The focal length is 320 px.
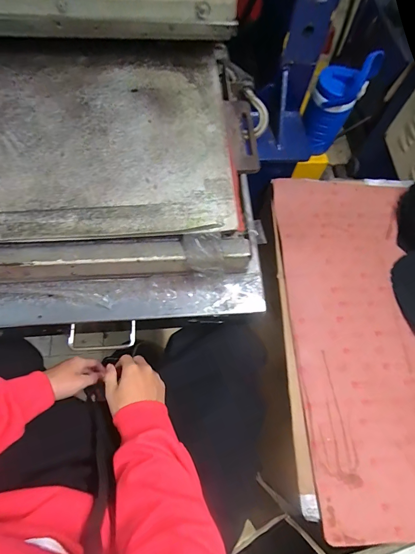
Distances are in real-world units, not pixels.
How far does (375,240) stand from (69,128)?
717 mm

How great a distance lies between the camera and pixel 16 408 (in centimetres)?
41.3

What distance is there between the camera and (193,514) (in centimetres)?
31.2

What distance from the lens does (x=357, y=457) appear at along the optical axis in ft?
1.938

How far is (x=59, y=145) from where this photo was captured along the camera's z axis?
0.508m

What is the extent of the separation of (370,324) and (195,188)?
495 millimetres

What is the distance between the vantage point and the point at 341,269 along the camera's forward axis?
75.3 centimetres

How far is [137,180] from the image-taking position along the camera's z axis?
49.6cm

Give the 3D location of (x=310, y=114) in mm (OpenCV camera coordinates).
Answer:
(274, -433, 848)

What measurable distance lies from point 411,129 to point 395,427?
1081 mm

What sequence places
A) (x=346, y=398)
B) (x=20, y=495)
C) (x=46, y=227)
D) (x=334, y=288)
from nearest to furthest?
(x=20, y=495) → (x=46, y=227) → (x=346, y=398) → (x=334, y=288)

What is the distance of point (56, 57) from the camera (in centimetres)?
57.4

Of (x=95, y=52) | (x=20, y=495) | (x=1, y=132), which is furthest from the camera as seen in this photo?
(x=95, y=52)

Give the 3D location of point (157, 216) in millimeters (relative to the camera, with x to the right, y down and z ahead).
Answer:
(-74, -91, 477)

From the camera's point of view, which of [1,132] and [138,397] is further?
[1,132]

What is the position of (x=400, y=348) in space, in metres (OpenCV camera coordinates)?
(0.417, 0.154, 0.690)

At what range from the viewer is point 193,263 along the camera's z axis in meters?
0.477

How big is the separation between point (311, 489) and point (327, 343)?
0.272 metres

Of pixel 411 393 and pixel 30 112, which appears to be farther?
pixel 411 393

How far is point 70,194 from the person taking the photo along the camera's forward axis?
1.561ft

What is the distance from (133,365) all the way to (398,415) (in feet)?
1.754

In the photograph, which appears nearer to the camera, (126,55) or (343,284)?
(126,55)

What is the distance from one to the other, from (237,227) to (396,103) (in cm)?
124.3
